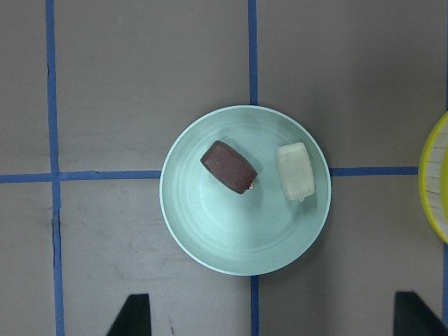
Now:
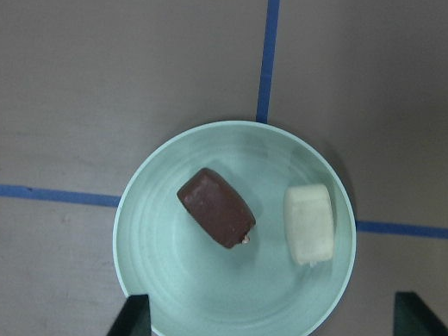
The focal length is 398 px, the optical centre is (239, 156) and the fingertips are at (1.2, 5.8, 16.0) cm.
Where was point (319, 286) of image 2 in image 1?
[309, 217]
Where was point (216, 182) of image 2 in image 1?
[226, 149]
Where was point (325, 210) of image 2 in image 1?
[303, 157]
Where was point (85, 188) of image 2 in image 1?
[135, 167]
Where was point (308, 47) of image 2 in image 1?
[281, 49]
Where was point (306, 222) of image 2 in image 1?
[291, 167]
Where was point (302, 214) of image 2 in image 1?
[288, 162]
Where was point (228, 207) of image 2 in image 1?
[236, 164]
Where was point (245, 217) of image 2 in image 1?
[249, 170]
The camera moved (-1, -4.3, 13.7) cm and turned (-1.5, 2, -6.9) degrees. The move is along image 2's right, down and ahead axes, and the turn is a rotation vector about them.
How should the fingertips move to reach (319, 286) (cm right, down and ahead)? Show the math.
In image 1: (309, 217)
Lens distortion: small
Corrected for the turn = (309, 217) rotated by (1.5, -2, 6.9) degrees = (287, 213)
Shift in y = 213 − 286 = -73 px
Pixels from centre = 213 − 156 = 57 px
Depth = (focal length × move down − pixels from centre × move ahead) / shift = (398 × (-4.3) − 57 × 13.7) / (-73) = (-1711.4 − 780.9) / (-73) = -2492.3 / (-73) = 34.1 cm
Right of the camera = (x − centre x) × depth / focal length = (319 − 239) × 34.1 / 398 = 6.9 cm
Down from the camera = (y − centre y) × depth / focal length = (286 − 156) × 34.1 / 398 = 11.1 cm
From the fingertips = (right, down, depth) − fingertips = (6.9, 11.1, 34.1) − (1.2, 5.8, 16.0) = (5.7, 5.3, 18.1) cm
Between the fingers? no
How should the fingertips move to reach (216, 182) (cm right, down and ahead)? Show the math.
In image 1: (226, 149)
Lens distortion: small
Corrected for the turn = (226, 149) rotated by (1.5, -2, 6.9) degrees = (214, 136)
Shift in y = 136 − 182 = -46 px
Pixels from centre = 136 − 156 = -20 px
Depth = (focal length × move down − pixels from centre × move ahead) / shift = (398 × (-4.3) − (-20) × 13.7) / (-46) = (-1711.4 − (-274)) / (-46) = -1437.4 / (-46) = 31.2 cm
Right of the camera = (x − centre x) × depth / focal length = (216 − 239) × 31.2 / 398 = -1.8 cm
Down from the camera = (y − centre y) × depth / focal length = (182 − 156) × 31.2 / 398 = 2.0 cm
From the fingertips = (right, down, depth) − fingertips = (-1.8, 2.0, 31.2) − (1.2, 5.8, 16.0) = (-3.0, -3.8, 15.2) cm
Between the fingers? no
